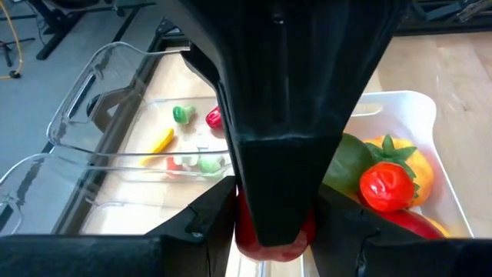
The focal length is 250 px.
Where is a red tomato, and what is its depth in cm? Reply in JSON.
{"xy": [387, 185], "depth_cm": 16.7}
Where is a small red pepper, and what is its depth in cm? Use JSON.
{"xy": [214, 118], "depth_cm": 34.5}
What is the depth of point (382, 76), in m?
0.37
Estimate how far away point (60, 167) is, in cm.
28.9
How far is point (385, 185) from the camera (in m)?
0.17
